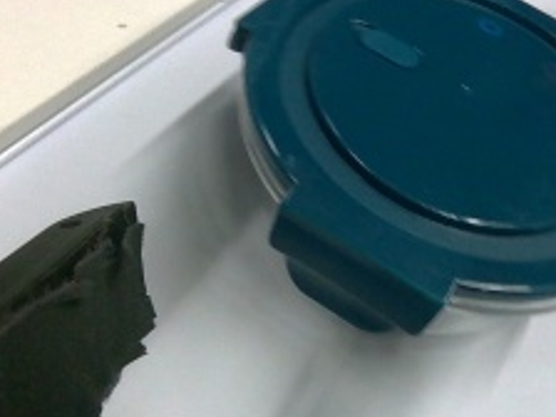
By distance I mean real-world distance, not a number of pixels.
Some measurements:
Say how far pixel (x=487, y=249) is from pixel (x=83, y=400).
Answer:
104 millimeters
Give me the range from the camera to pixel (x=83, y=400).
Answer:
77 millimeters
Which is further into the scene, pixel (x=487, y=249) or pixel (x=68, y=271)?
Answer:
Pixel (x=487, y=249)
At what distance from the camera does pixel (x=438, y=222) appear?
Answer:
144 millimeters
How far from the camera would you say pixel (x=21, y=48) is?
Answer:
232 millimeters
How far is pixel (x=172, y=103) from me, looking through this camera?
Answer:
246 millimeters
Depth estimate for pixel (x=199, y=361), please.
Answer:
184 millimeters
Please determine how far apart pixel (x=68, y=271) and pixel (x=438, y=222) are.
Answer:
98 millimeters
